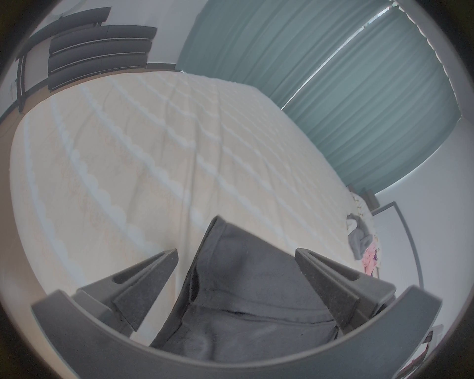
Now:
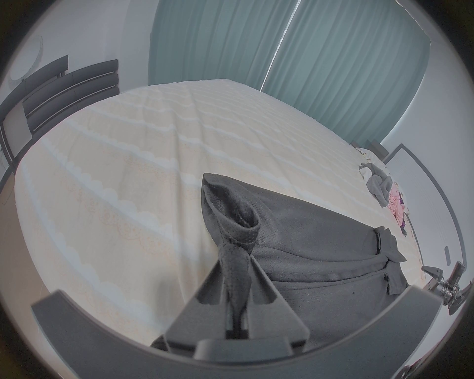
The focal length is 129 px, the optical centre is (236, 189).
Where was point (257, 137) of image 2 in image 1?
[267, 174]
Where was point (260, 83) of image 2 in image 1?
[284, 102]
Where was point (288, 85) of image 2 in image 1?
[310, 113]
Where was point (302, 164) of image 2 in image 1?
[299, 211]
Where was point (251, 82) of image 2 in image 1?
[276, 98]
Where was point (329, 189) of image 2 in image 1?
[314, 240]
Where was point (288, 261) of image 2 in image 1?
[261, 304]
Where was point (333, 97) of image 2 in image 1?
[347, 139]
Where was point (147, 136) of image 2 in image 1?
[165, 146]
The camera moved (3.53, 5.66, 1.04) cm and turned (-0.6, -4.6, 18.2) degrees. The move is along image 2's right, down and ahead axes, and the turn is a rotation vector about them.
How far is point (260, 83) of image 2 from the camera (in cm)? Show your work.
Same point in image 1: (284, 102)
Lens distortion: too large to triangulate
Estimated depth: about 113.8 cm
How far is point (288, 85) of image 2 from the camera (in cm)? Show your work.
Same point in image 1: (310, 113)
Lens distortion: too large to triangulate
Estimated depth: about 107.1 cm
